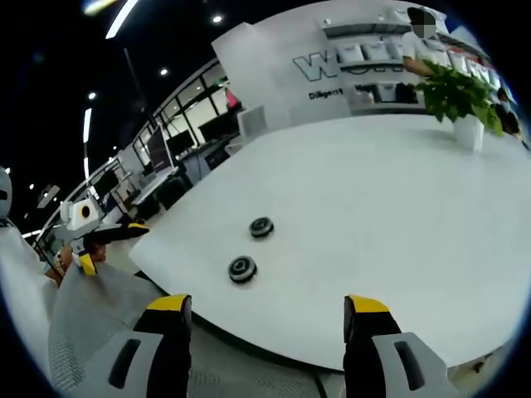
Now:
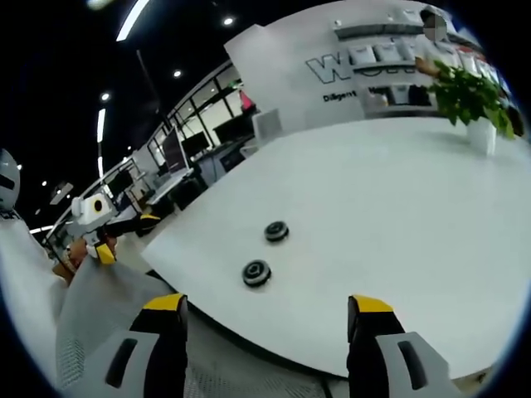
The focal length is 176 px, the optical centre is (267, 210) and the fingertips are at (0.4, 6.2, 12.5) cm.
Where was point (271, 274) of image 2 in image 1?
[257, 270]
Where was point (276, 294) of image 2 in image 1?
[262, 290]
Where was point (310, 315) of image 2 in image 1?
[299, 311]
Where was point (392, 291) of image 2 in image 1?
[381, 288]
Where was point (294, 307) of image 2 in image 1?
[282, 303]
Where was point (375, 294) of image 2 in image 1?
[369, 294]
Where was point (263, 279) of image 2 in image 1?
[249, 276]
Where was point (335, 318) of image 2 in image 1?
[325, 315]
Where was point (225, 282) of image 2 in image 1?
[211, 280]
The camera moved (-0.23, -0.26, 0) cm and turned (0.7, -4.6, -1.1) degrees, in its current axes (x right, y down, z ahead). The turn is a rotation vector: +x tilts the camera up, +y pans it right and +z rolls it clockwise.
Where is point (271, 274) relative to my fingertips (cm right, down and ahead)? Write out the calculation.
Match in image 1: (257, 270)
Lens distortion: small
Without the rotation = (257, 270) rotated by (-0.7, 4.6, 1.1) degrees = (270, 272)
Shift in y = 272 - 274 = -2 px, too small to triangulate
Depth ≈ 25.0 cm
Right of the camera ≈ 0.5 cm
Down from the camera ≈ 9.4 cm
Offset = (right, down, depth) - fingertips = (0.5, 9.4, 25.0) - (0.4, 6.2, 12.5) = (0.1, 3.2, 12.5) cm
Between the fingers? no
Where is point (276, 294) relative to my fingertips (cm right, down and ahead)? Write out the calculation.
Match in image 1: (262, 290)
Lens distortion: small
Without the rotation = (262, 290) rotated by (-0.7, 4.6, 1.1) degrees = (275, 293)
Shift in x = 275 - 276 = -1 px, too small to triangulate
Depth ≈ 21.6 cm
Right of the camera ≈ 1.2 cm
Down from the camera ≈ 11.2 cm
Offset = (right, down, depth) - fingertips = (1.2, 11.2, 21.6) - (0.4, 6.2, 12.5) = (0.8, 5.0, 9.1) cm
Between the fingers? no
